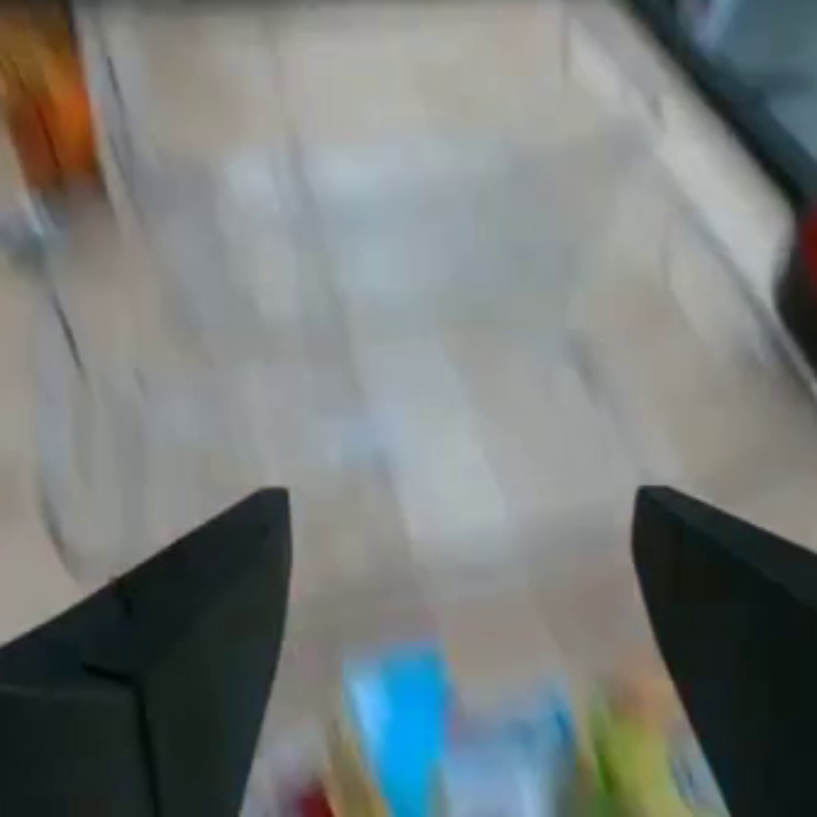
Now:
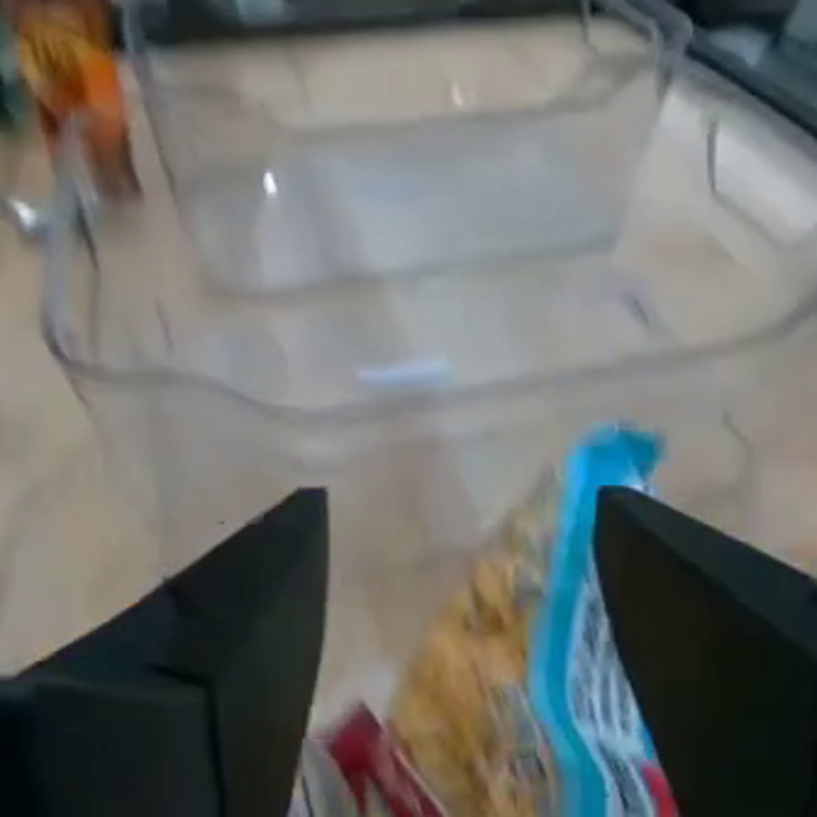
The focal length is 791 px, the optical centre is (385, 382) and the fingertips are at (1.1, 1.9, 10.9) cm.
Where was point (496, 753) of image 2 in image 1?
out of view
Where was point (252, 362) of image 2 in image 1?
[222, 420]
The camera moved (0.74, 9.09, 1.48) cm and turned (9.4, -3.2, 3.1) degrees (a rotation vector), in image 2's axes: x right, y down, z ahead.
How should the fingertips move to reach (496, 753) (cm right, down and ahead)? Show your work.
In image 1: out of view, so can't triangulate
Depth ~ 12.6 cm
Right of the camera = (x - centre x) * depth / focal length = (496 - 385) * 12.6 / 791 = 1.8 cm
Down from the camera = (y - centre y) * depth / focal length = (753 - 382) * 12.6 / 791 = 5.9 cm
From the fingertips = (right, down, depth) - fingertips = (1.8, 5.9, 12.6) - (1.1, 1.9, 10.9) = (0.7, 4.0, 1.7) cm
Between the fingers? no
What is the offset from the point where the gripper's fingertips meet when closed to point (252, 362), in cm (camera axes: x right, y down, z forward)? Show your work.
In image 1: (222, 420)
Lens distortion: small
Without the rotation = (222, 420) rotated by (-9.4, 3.2, -3.1) degrees = (270, 559)
Disparity in y = 559 - 362 = 197 px
Pixels from centre = 559 - 382 = 177 px
Depth = (focal length * move down - pixels from centre * move ahead) / disparity = (791 * 9.09 - 177 * 1.48) / 197 = (7190.19 - 261.96) / 197 = 6928.23 / 197 = 35.2 cm
Right of the camera = (x - centre x) * depth / focal length = (252 - 385) * 35.2 / 791 = -5.9 cm
Down from the camera = (y - centre y) * depth / focal length = (362 - 382) * 35.2 / 791 = -0.9 cm
From the fingertips = (right, down, depth) - fingertips = (-5.9, -0.9, 35.2) - (1.1, 1.9, 10.9) = (-7.0, -2.8, 24.3) cm
Between the fingers? no
